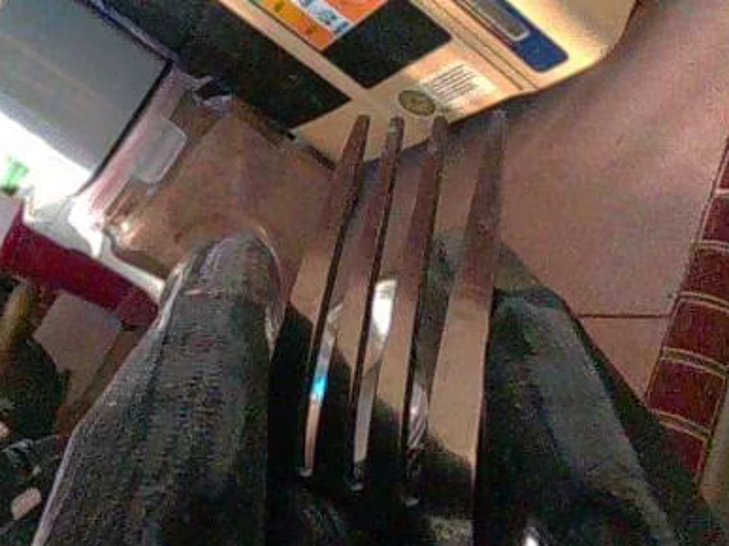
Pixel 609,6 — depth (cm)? Somewhere near 30.1 centimeters.
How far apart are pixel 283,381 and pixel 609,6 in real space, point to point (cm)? That's roughly 27.9 centimeters.
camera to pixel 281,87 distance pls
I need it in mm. Approximately 421 millimeters.
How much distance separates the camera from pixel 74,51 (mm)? It's about 436 millimeters away.
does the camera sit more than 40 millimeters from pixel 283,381 Yes
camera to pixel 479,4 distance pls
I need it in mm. That's 299 millimeters.
